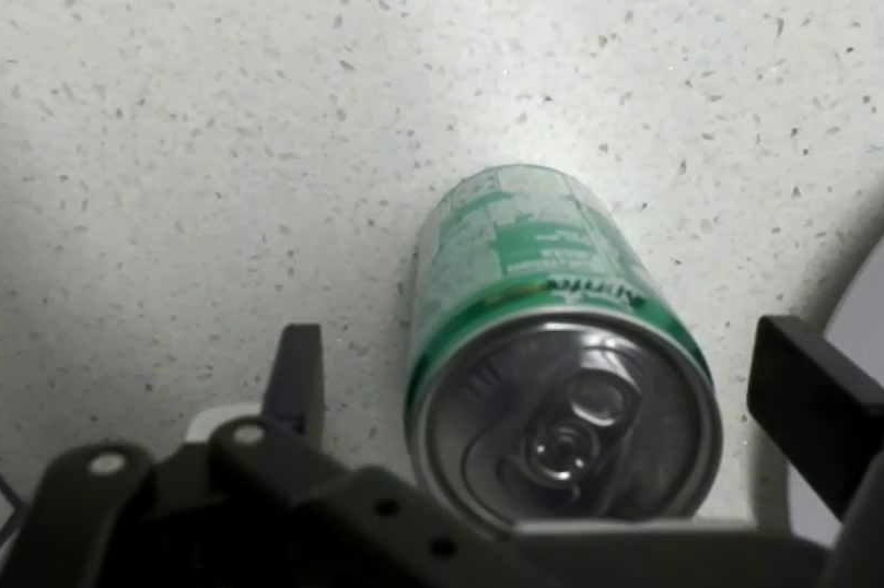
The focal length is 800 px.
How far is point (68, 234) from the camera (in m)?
0.246
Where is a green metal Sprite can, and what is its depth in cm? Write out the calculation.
Position in the image: (561, 414)
Opposite edges: (410, 352), (690, 336)
Apparent size = sqrt((690 - 410)**2 + (352 - 336)**2) = 280 px
Real size ~ 4.9 cm
Distance from the camera = focal length * real size / apparent size = 800 * 4.9 / 280 = 14.0 cm
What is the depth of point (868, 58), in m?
0.211
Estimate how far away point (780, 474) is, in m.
0.260
